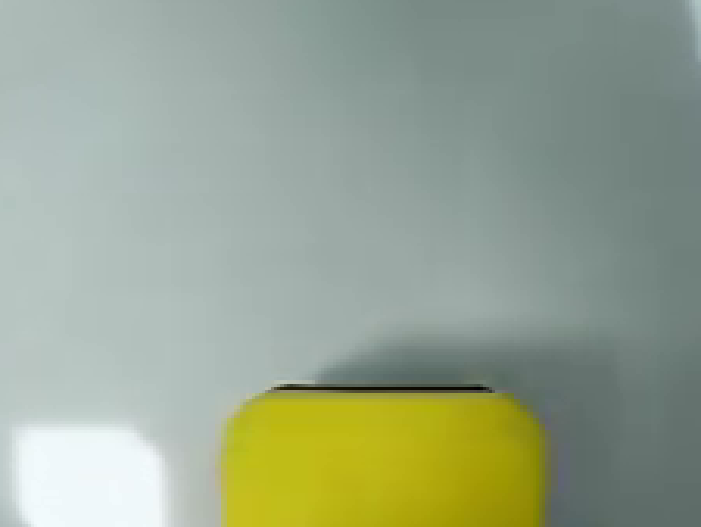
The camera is 13.7 cm above the table.
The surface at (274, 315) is 0.0 cm above the table.
